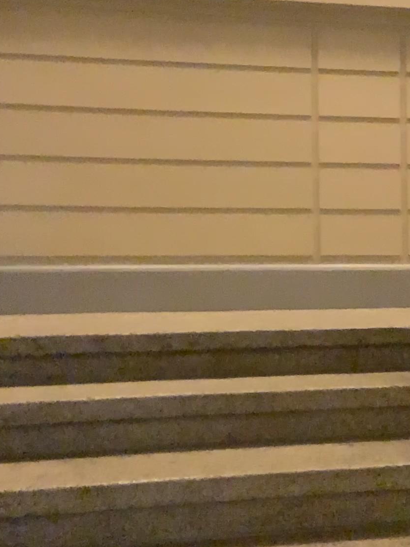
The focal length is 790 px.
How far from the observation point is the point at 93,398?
2.17 metres

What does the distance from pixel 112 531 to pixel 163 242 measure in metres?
3.18

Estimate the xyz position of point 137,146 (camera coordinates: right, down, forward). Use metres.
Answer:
(-0.41, -0.78, 4.90)

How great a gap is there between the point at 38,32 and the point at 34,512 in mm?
3681

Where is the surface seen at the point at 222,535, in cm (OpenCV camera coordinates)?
(4, 61, 185)

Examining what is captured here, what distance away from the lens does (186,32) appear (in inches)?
197

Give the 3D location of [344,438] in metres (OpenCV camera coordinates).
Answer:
(0.38, 0.46, 2.16)

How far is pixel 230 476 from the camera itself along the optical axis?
6.17ft

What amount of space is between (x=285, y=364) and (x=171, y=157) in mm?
2729

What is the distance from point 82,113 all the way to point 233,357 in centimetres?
280

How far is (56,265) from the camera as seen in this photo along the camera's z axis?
4771 millimetres

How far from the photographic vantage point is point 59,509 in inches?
71.5

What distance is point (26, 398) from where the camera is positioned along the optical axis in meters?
2.16

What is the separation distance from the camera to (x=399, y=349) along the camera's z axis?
2.60 meters

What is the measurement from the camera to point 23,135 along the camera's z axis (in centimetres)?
479

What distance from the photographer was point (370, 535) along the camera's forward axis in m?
1.88
